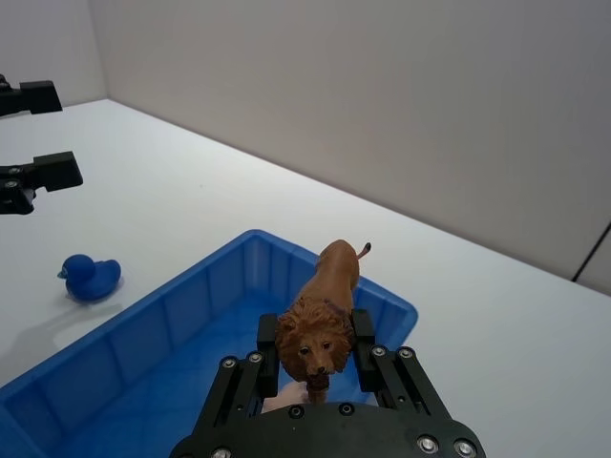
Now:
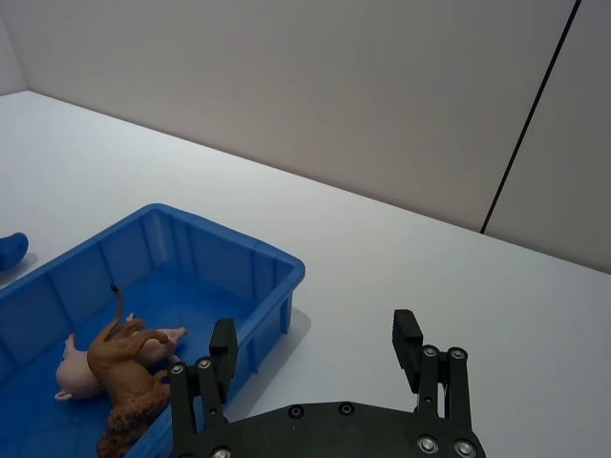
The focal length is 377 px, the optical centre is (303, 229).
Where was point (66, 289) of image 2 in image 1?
[174, 312]
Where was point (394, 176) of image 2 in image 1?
[480, 215]
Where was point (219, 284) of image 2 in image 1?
hidden
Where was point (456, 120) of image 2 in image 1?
[560, 165]
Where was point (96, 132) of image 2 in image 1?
[174, 144]
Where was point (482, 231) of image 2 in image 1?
[574, 279]
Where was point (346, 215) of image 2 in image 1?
[428, 250]
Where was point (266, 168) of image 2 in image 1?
[342, 193]
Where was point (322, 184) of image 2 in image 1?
[400, 215]
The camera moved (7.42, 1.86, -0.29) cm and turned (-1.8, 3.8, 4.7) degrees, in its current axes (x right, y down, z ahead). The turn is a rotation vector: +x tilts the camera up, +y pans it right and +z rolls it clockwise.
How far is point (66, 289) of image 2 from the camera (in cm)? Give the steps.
Match in image 1: (174, 312)
Lens distortion: small
With the camera's turn undone = (174, 312) rotated by (1.8, -3.8, -4.7) degrees = (153, 313)
Disparity in x = 153 - 66 = 87 px
Pixels from centre = 153 - 303 = -150 px
Depth = (focal length * move right - pixels from centre * move ahead) / disparity = (377 * 7.42 - (-150) * (-0.29)) / 87 = (2797.34 - 43.5) / 87 = 2753.84 / 87 = 31.7 cm
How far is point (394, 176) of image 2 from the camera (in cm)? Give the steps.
Match in image 1: (480, 215)
Lens distortion: small
With the camera's turn undone = (480, 215) rotated by (1.8, -3.8, -4.7) degrees = (449, 191)
Disparity in x = 449 - 394 = 55 px
Pixels from centre = 449 - 303 = 146 px
Depth = (focal length * move right - pixels from centre * move ahead) / disparity = (377 * 7.42 - 146 * (-0.29)) / 55 = (2797.34 - (-42.34)) / 55 = 2839.68 / 55 = 51.6 cm
